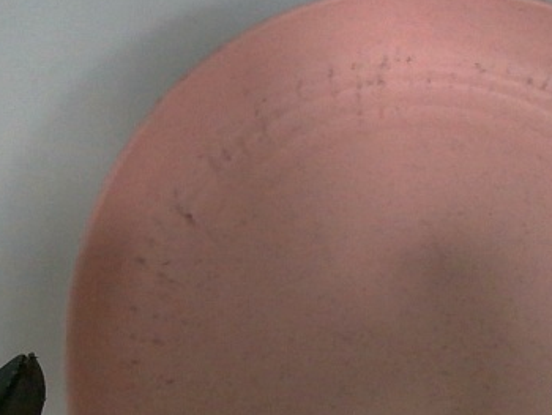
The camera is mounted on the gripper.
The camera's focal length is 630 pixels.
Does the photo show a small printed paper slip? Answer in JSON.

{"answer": false}

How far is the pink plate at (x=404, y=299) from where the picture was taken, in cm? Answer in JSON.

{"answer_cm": 20}

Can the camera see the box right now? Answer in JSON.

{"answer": false}

